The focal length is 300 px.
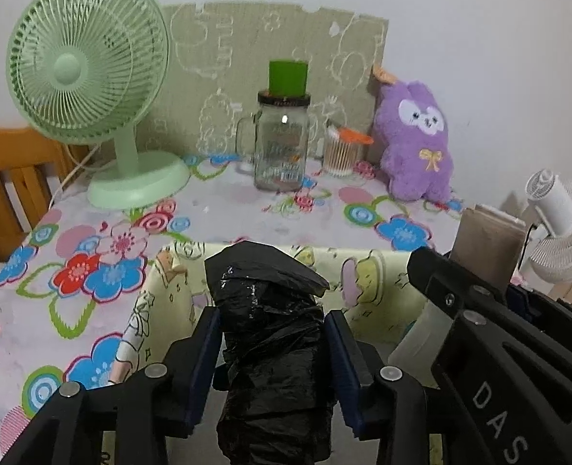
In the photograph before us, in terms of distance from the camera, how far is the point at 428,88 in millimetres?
481

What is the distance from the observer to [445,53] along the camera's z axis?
0.44 metres

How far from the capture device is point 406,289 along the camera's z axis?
0.648ft

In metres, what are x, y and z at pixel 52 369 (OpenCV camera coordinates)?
(-0.202, 0.119, 0.178)

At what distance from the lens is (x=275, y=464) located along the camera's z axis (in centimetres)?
6.8

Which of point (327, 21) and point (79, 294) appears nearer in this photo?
point (79, 294)

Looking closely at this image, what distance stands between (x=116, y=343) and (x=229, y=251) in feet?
0.58

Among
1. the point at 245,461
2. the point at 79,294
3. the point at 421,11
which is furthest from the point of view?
the point at 421,11

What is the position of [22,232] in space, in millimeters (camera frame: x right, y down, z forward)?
(-703, -6, 563)

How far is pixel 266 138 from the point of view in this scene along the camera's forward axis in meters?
0.39

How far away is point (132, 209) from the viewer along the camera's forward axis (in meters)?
0.38

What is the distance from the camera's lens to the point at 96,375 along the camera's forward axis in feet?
0.61

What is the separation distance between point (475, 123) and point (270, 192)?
0.49 metres

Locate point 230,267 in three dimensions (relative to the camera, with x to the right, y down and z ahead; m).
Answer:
(-0.022, 0.014, 0.117)

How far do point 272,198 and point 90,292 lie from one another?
0.27m

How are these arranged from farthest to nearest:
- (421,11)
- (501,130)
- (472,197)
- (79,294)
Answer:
(472,197), (501,130), (421,11), (79,294)

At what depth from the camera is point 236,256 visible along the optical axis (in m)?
0.12

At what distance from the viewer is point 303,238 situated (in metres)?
0.35

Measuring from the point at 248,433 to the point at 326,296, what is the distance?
0.432 feet

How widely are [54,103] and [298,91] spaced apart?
0.30 meters

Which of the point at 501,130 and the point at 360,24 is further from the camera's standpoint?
the point at 501,130

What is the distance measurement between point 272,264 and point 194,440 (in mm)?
142
